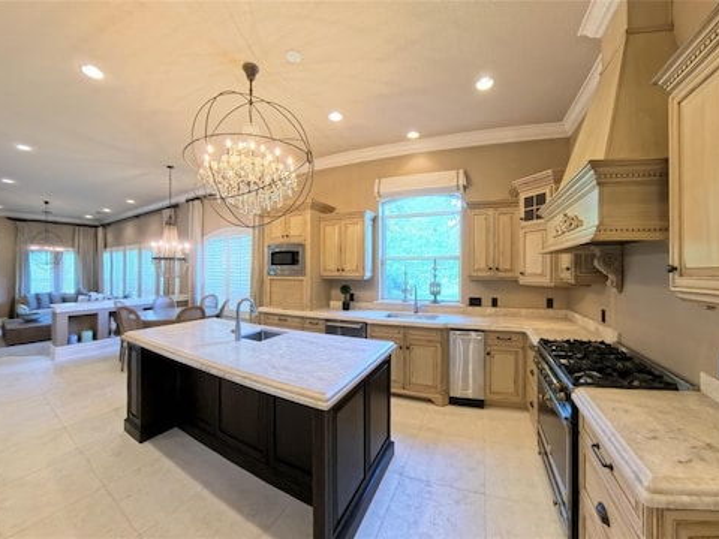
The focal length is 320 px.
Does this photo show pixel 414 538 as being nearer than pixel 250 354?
Yes

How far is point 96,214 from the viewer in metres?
9.57

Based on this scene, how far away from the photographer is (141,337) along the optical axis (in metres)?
2.73

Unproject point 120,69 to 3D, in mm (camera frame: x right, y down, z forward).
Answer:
(-2014, -1705, 2856)

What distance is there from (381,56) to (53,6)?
7.24ft

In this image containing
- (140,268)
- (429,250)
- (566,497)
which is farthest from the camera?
(140,268)

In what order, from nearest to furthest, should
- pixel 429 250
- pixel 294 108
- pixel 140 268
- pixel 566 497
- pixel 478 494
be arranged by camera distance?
pixel 566 497 → pixel 478 494 → pixel 294 108 → pixel 429 250 → pixel 140 268

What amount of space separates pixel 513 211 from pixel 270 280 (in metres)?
3.45

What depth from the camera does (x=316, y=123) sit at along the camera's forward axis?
377cm

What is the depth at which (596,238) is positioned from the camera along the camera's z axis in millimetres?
1584

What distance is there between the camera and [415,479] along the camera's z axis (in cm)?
227

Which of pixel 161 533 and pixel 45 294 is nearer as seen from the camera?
pixel 161 533

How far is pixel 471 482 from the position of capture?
7.25 feet

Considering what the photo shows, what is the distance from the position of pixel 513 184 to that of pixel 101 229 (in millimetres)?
11944

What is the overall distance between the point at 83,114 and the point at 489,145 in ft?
15.2

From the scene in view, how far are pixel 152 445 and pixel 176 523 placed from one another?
1075 millimetres

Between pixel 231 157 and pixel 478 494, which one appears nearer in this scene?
pixel 478 494

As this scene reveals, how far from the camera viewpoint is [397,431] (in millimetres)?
2932

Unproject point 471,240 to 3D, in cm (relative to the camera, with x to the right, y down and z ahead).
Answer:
(139, -36, 386)

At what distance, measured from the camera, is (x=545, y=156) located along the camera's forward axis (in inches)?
144

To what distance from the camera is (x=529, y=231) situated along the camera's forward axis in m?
3.32

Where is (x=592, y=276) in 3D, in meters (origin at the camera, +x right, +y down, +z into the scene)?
(1.98, 0.06, 2.61)

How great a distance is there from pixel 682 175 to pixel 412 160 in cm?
332
